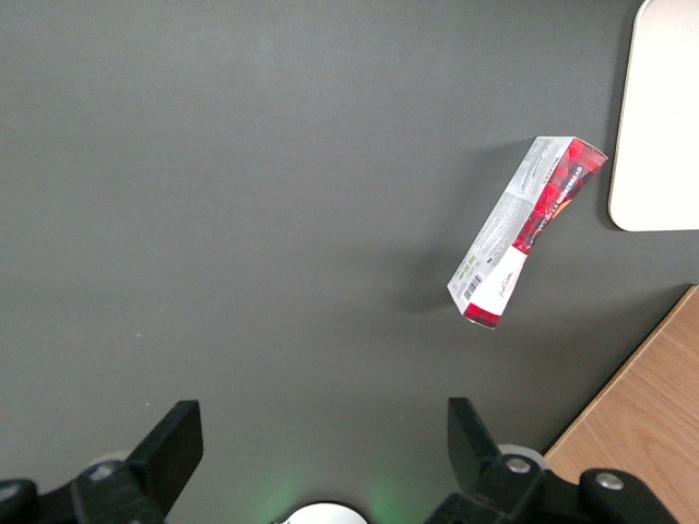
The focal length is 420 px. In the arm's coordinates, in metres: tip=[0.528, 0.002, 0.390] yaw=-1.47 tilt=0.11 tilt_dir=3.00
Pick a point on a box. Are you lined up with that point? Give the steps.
Box: at (526, 231)
Going straight down, the gripper lands at: (348, 226)
Gap right in the picture ≈ 0.182 m
Gap up in the picture ≈ 0.012 m
Picture right, in the arm's axes = (cos(yaw), sin(yaw)) = (cos(-1.47), sin(-1.47)) = (0.101, -0.995)
Picture up, in the arm's axes = (-sin(yaw), cos(yaw)) = (0.995, 0.101)
Move = gap right × picture right + gap up × picture up = 0.182 × (0.101, -0.995) + 0.012 × (0.995, 0.101) = (0.030, -0.180) m
Target = tip + move = (0.528, 0.002) + (0.030, -0.180) = (0.558, -0.178) m
Distance to move = √(0.030² + (-0.180)²) = 0.182 m
Lined up (within 0.02 m)? 0.182 ≥ 0.02, so no
